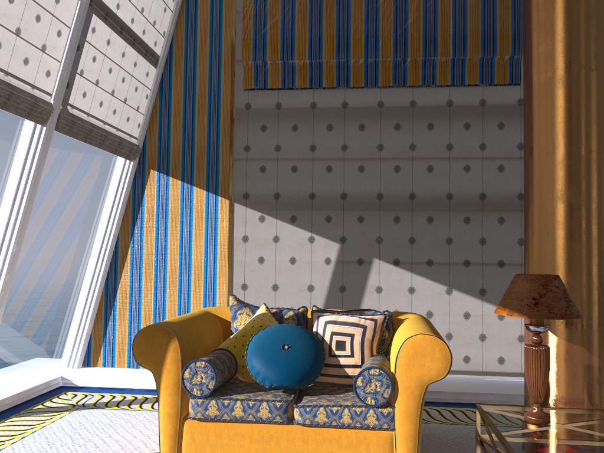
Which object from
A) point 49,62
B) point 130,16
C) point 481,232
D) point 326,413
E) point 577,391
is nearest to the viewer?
point 326,413

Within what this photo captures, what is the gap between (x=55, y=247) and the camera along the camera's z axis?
26867 mm

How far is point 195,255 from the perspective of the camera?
5197 millimetres

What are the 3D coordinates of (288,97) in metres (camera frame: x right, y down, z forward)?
(-0.24, -1.34, 5.20)

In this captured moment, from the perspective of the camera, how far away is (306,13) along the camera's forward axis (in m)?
5.07

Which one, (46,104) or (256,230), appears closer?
(46,104)

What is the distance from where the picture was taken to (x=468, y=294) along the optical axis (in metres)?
4.94

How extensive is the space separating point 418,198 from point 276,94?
174 centimetres

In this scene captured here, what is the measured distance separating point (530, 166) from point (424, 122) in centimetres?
185

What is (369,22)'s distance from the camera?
16.4 ft

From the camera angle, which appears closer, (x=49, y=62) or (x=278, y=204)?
(x=49, y=62)

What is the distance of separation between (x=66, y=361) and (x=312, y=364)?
3.25 metres

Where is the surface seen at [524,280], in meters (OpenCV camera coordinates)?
(1.12, 0.26, 2.77)

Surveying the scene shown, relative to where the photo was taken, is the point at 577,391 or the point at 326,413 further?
the point at 577,391

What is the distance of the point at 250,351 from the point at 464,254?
264cm

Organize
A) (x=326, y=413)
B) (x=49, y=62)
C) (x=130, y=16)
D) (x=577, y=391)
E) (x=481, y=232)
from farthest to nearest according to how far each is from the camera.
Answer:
1. (x=481, y=232)
2. (x=130, y=16)
3. (x=49, y=62)
4. (x=577, y=391)
5. (x=326, y=413)

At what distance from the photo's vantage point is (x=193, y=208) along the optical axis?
522 cm

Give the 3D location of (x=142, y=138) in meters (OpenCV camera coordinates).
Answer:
(-1.71, -0.94, 5.25)

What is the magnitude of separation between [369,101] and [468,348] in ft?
8.37

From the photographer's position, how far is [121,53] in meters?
4.54

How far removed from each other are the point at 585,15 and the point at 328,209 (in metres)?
2.68

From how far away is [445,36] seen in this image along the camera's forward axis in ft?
16.1

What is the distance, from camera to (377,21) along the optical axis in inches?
197
